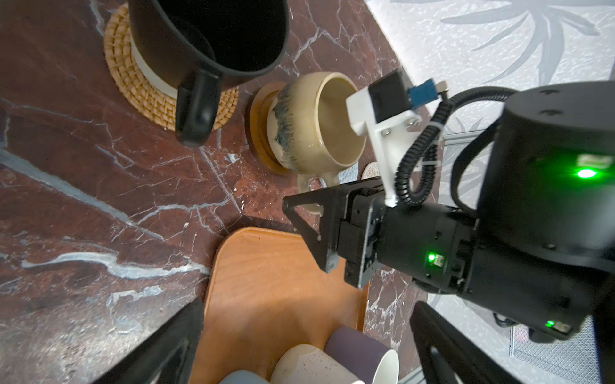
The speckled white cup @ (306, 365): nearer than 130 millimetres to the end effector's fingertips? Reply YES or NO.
NO
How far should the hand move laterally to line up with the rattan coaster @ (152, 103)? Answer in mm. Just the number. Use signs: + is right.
-128
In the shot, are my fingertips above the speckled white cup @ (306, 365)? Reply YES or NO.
YES
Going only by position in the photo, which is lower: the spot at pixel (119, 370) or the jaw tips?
the spot at pixel (119, 370)
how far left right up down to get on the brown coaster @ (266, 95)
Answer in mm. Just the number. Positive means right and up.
-44, 69
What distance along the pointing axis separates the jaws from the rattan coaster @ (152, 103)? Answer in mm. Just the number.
135
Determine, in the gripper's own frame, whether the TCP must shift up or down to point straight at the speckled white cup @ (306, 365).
down
